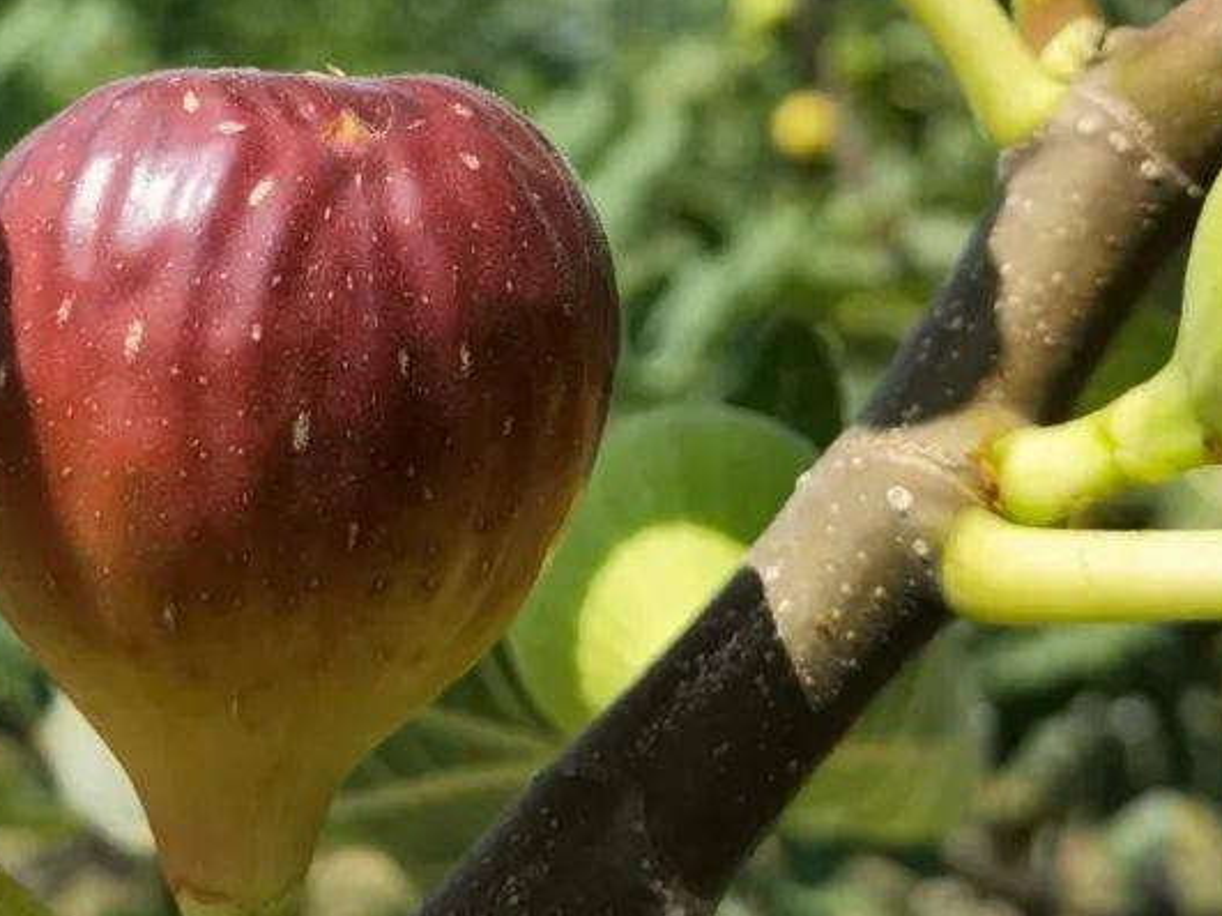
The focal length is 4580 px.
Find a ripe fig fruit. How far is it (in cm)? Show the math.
Position in the image: (263, 426)
Edge pixels: (185, 912), (337, 84)
Apparent span = √((337 - 185)² + (912 - 84)²) = 842 px
Actual span ≈ 5.2 cm
Depth = focal length · actual span / apparent span = 4580 · 5.2 / 842 = 28.3 cm
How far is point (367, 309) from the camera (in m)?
0.28
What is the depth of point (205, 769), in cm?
28.7
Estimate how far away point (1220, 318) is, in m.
0.29
